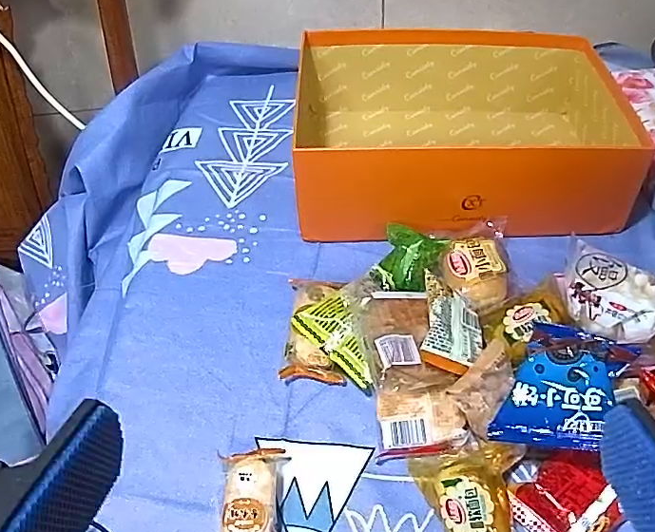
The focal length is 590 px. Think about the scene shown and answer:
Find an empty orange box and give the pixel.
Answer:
(464, 131)

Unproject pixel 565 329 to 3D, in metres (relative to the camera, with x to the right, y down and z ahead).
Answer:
(0.185, 0.051, 0.432)

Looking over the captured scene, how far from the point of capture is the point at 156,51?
2.651 ft

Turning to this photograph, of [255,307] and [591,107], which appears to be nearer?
[255,307]

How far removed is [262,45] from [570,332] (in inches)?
23.38

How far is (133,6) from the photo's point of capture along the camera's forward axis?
0.750 m

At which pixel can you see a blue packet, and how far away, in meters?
[554,392], 0.380 meters

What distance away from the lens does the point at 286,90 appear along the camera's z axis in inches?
29.46

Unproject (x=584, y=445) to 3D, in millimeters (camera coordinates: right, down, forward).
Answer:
(174, 125, 362)

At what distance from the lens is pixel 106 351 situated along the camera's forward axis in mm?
509

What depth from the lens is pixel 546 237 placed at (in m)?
0.566

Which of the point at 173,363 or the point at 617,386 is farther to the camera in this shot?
the point at 173,363

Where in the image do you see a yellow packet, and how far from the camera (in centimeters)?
(469, 511), 35.5 centimeters

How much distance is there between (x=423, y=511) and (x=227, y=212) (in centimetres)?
36.1

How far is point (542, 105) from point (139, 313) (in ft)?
1.755

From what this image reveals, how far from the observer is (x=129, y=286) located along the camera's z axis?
0.552 m

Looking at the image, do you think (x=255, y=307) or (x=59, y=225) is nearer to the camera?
(x=255, y=307)

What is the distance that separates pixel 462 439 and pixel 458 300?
0.108m

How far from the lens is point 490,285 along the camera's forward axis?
49.3 centimetres

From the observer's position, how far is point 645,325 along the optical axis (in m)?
0.396
